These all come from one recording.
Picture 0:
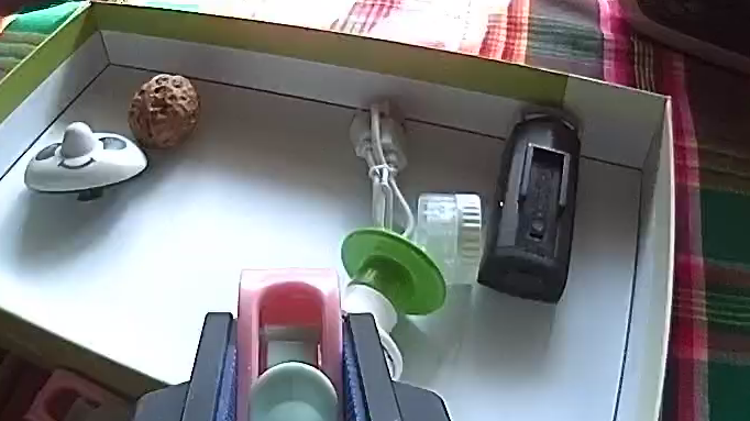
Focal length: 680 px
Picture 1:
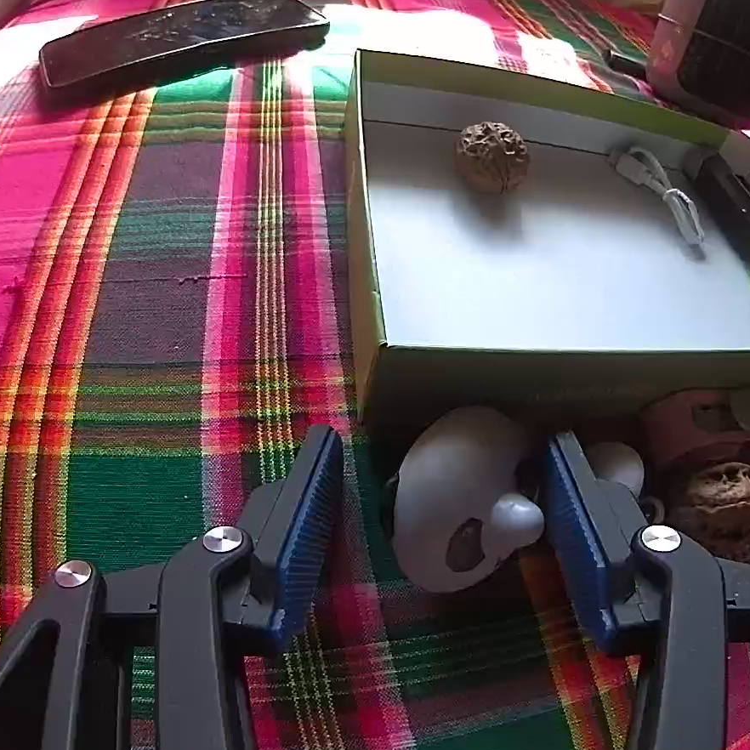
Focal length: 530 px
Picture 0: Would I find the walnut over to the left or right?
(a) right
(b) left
b
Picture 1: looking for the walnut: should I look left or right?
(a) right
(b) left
a
